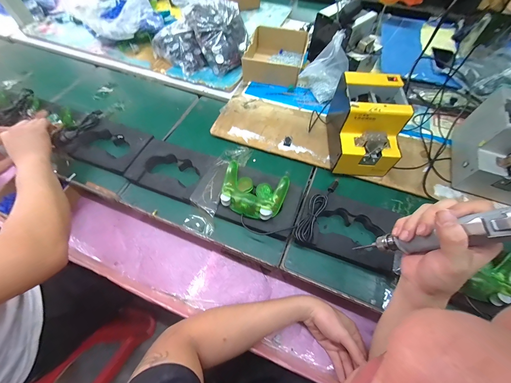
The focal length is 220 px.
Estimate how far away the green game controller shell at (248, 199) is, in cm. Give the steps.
Edge pixels: (222, 183), (284, 200)
Actual span ≈ 13.6 cm
Span in the image = √((284 - 222)² + (200 - 183)²) = 64 px
Depth = focal length · actual span / span in the image = 220 · 13.6 / 64 = 46.8 cm
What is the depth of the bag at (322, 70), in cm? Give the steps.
Edge pixels: (343, 30), (298, 86)
Actual span ≈ 20.3 cm
Span in the image = √((343 - 298)² + (86 - 30)²) = 72 px
Depth = focal length · actual span / span in the image = 220 · 20.3 / 72 = 62.0 cm
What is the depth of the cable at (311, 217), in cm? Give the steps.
Edge pixels: (320, 194), (299, 242)
Actual span ≈ 10.7 cm
Span in the image = √((320 - 299)² + (242 - 194)²) = 52 px
Depth = focal length · actual span / span in the image = 220 · 10.7 / 52 = 45.3 cm
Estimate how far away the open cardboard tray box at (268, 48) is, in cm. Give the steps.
Edge pixels: (242, 56), (302, 64)
Actual span ≈ 19.7 cm
Span in the image = √((302 - 242)² + (64 - 56)²) = 61 px
Depth = focal length · actual span / span in the image = 220 · 19.7 / 61 = 71.0 cm
